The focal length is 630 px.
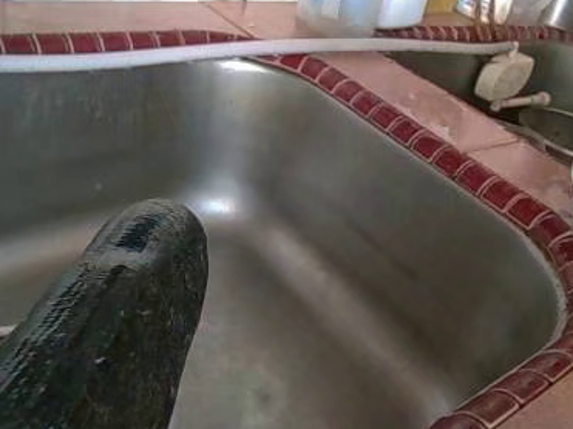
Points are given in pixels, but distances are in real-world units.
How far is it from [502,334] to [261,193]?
22.3 cm

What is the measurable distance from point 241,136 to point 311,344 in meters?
0.164

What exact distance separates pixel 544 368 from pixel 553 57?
59.7 cm

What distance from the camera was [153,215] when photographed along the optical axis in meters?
0.097

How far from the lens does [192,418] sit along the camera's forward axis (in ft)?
1.241

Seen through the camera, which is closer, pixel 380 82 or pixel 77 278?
pixel 77 278

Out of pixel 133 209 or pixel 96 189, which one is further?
pixel 96 189

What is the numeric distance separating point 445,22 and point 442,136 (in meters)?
0.296

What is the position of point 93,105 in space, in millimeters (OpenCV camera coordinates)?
(-124, -70, 418)

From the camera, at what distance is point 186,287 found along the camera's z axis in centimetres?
9.5

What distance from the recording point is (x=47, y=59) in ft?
1.251

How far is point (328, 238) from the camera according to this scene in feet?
1.520

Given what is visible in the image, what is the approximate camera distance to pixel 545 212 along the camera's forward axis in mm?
335

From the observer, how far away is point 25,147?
411 mm

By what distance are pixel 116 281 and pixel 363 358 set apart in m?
0.367

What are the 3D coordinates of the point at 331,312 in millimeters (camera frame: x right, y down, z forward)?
(33, 71, 451)

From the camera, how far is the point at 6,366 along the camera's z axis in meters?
0.065

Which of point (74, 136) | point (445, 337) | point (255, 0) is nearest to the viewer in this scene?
point (445, 337)

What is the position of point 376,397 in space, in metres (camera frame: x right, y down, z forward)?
(0.059, 0.120, 0.406)

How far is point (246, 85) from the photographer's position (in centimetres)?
45.6

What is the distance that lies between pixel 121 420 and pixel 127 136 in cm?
39.1

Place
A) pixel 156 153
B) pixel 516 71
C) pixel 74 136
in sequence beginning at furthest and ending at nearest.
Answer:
pixel 516 71 > pixel 156 153 > pixel 74 136
